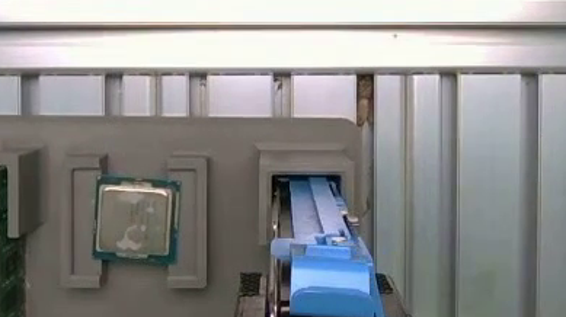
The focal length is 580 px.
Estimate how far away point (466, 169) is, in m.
0.28
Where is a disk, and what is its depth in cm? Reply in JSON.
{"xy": [317, 207], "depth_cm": 18.4}
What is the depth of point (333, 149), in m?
0.26
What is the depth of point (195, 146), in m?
0.26
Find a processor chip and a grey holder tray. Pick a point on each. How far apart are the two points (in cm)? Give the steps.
Processor chip: pixel (134, 218), depth ~ 25.2 cm
Grey holder tray: pixel (217, 141), depth ~ 26.4 cm
Offset across the image ~ 4.8 cm
Depth offset = 26.4 - 25.2 = 1.2 cm
Total distance = sqrt(offset across the image**2 + depth offset**2) = sqrt(4.8**2 + 1.2**2) = 4.9 cm
